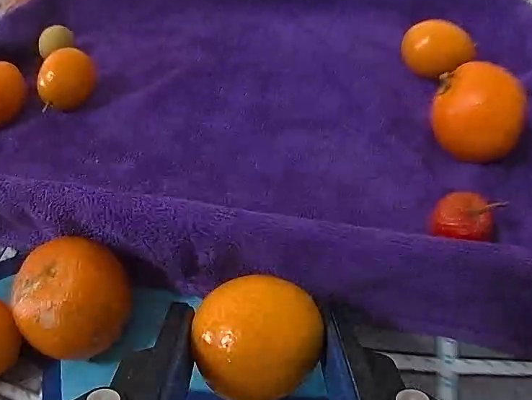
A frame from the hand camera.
**Question:** Express, in the camera's frame, the shift needed to bring the purple towel at [254, 124] to the location of the orange at [258, 329]: left/right, up/down, forward/back.
A) right by 2 millimetres / down by 64 millimetres / back by 100 millimetres B) right by 2 millimetres / up by 64 millimetres / back by 100 millimetres
**Answer:** A

**Question:** Along the horizontal axis of the image, is the small red fruit at [463, 215] left or right of the purple towel at [254, 124]?
A) right B) left
**Answer:** A

**Question:** Can you confirm whether the orange at [258, 329] is narrower than 73 millimetres?
A) Yes B) No
**Answer:** A

**Question:** can you tell me if the purple towel at [254, 124] is down or up from the small red fruit at [463, 215] in the picture?
A) down B) up
**Answer:** B

